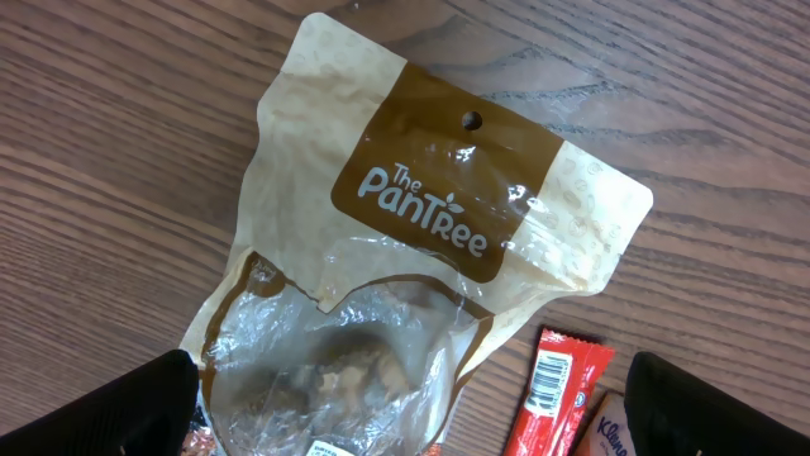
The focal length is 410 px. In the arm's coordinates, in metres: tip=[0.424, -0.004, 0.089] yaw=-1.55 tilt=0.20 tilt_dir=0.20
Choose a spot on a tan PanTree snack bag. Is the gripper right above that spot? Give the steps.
Tan PanTree snack bag: at (430, 217)
Spot straight below the gripper: (409, 272)
Error right in the image ~ 0.007 m
Error up in the image ~ 0.022 m
Image right, in the arm's axes = (cos(yaw), sin(yaw)) = (cos(-1.55), sin(-1.55)) = (0.021, -1.000)
Image up, in the arm's axes = (-sin(yaw), cos(yaw)) = (1.000, 0.021)
Move = error right * image right + error up * image up = 0.007 * (0.021, -1.000) + 0.022 * (1.000, 0.021) = (0.022, -0.007) m
Target = tip + move = (0.424, -0.004) + (0.022, -0.007) = (0.446, -0.011) m
Distance to move = sqrt(0.022**2 + (-0.007)**2) = 0.023 m
Lined up (within 0.02 m)? 0.023 >= 0.02, so no
